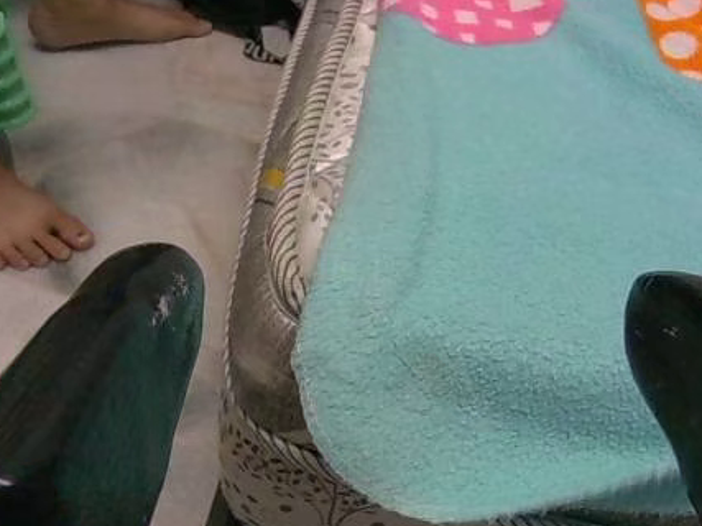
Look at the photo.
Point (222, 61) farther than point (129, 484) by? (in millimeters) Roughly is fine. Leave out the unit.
932

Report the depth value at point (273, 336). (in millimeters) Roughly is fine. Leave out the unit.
247

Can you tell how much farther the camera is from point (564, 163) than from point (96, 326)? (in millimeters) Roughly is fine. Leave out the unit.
208

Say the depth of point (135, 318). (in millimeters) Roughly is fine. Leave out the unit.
79

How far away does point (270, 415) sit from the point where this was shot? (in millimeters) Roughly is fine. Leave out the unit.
259

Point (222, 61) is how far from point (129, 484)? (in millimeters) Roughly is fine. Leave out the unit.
1003

